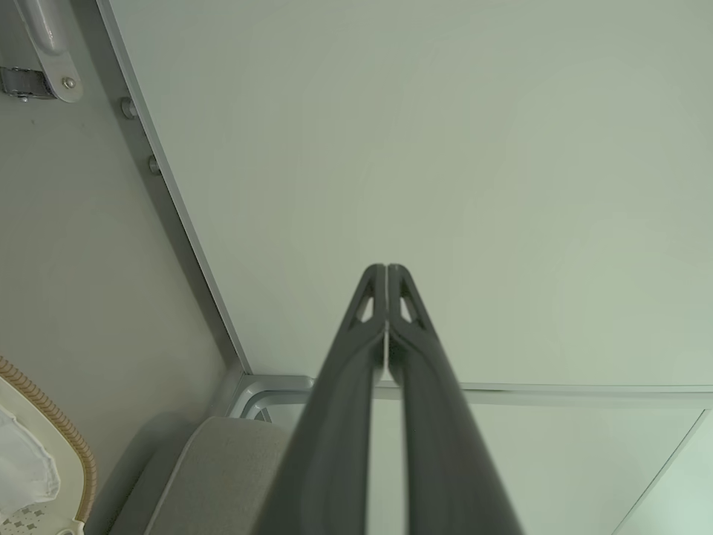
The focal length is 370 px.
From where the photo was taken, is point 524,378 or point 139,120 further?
point 524,378

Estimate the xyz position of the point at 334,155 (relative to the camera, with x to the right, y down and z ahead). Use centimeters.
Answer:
(-3.4, -18.0, 57.7)

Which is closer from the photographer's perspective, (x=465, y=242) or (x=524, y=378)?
(x=465, y=242)

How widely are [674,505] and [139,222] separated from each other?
1.634m

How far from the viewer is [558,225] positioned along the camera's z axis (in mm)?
582

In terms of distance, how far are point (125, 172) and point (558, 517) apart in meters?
1.568

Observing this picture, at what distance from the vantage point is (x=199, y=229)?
2.305ft

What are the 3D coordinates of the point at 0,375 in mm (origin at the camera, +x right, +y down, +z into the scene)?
(-320, 98, 328)

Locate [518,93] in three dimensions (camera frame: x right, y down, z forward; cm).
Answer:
(22.4, -24.1, 47.8)

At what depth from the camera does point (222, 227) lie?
2.273ft

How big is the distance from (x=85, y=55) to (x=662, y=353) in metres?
1.188

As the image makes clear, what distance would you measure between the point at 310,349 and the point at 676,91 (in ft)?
2.642

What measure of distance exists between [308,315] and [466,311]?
13.21 inches

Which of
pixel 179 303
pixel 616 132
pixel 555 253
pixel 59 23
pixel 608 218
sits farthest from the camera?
pixel 179 303

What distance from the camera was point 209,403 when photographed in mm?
909

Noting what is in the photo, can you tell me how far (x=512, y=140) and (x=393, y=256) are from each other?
28.0 cm

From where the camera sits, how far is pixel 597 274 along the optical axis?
2.045 ft

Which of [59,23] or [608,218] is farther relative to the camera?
[608,218]

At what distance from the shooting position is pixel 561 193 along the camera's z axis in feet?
1.800

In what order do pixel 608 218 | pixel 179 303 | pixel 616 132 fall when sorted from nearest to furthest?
1. pixel 616 132
2. pixel 608 218
3. pixel 179 303

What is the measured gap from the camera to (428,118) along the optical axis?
1.704 feet

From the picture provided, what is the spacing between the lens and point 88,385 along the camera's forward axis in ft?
1.893

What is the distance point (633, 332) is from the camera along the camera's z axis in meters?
0.689
